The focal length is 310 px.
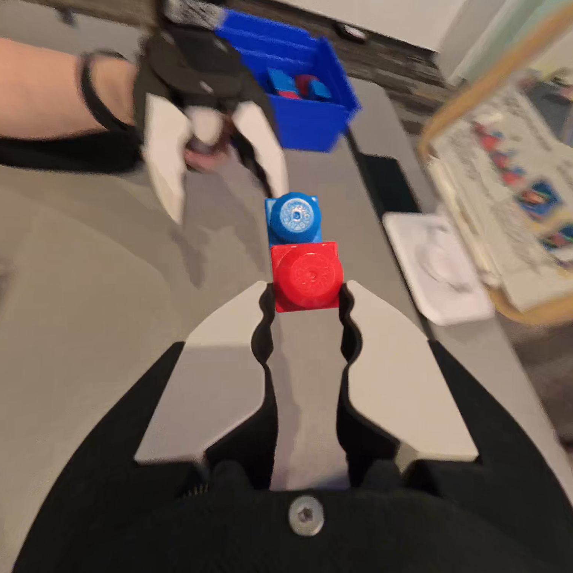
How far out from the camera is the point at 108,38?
1.940 feet

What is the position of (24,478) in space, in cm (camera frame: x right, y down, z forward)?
(-22.7, 16.9, 27.7)

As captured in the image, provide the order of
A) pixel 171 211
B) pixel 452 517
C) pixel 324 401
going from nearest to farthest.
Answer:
pixel 452 517, pixel 171 211, pixel 324 401

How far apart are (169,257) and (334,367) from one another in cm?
26.1

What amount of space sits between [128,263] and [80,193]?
12.0 centimetres

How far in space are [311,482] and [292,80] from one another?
2.326 ft

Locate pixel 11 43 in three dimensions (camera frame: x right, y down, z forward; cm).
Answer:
(-28.7, -25.4, 36.3)

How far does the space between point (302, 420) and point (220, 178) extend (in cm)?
38.3

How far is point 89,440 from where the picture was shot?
0.222ft

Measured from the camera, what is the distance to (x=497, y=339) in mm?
505

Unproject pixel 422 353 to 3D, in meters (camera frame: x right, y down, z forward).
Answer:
(0.040, 0.020, 0.086)

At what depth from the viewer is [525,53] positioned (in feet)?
1.23

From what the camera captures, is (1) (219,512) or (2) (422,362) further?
(2) (422,362)

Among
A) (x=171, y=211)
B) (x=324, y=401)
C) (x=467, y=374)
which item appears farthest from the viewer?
(x=324, y=401)

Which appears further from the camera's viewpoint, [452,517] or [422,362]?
[422,362]

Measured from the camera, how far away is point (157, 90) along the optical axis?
0.796 feet

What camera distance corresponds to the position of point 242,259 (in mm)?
444

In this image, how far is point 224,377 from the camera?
0.08 meters

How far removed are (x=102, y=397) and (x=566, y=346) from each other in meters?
2.22

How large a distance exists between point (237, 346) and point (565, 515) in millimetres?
81

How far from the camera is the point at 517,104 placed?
0.37m

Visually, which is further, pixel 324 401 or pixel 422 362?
pixel 324 401

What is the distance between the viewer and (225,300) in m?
0.41
